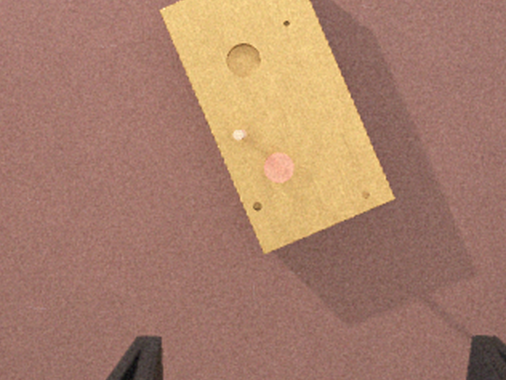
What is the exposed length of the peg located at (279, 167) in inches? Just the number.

0.3

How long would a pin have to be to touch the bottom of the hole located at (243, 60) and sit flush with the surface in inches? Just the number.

0.3

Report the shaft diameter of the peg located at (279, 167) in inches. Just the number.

0.8

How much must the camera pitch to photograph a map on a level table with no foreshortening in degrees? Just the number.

6

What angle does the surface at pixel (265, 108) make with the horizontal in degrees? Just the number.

0

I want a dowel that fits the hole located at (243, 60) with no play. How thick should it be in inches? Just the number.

0.9

